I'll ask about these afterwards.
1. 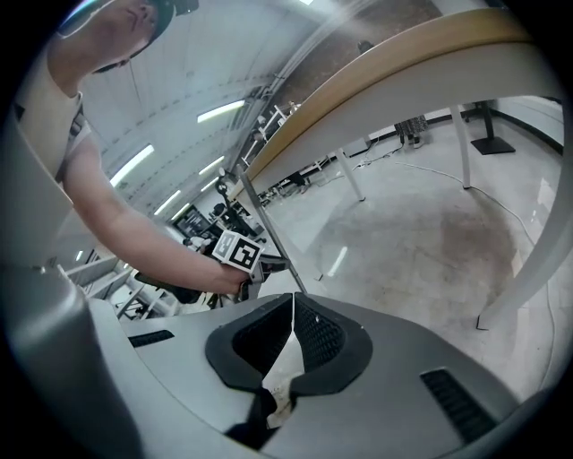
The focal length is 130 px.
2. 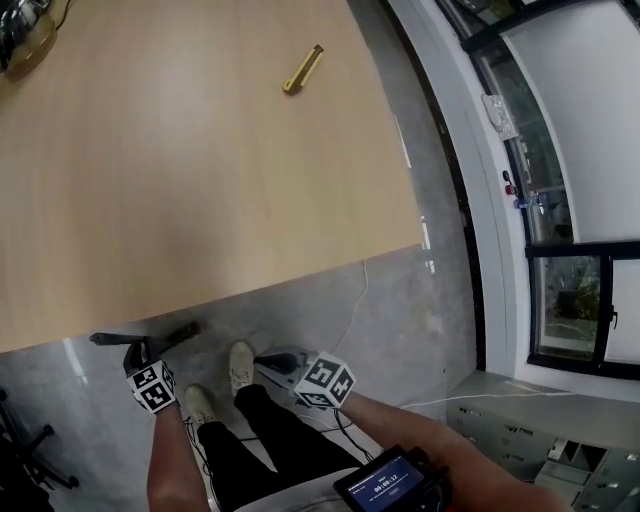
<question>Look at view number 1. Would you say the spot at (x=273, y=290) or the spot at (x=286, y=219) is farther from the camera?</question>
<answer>The spot at (x=286, y=219).</answer>
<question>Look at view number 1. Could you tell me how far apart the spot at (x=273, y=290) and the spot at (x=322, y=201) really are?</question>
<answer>1245 millimetres.</answer>
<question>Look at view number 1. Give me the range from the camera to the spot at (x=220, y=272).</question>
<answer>233 millimetres.</answer>
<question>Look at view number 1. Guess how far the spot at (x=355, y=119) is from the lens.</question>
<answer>119 millimetres.</answer>
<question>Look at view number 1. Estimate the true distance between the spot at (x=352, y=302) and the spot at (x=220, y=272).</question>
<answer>645 millimetres.</answer>
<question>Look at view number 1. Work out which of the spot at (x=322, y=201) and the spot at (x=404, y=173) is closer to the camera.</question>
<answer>The spot at (x=404, y=173).</answer>
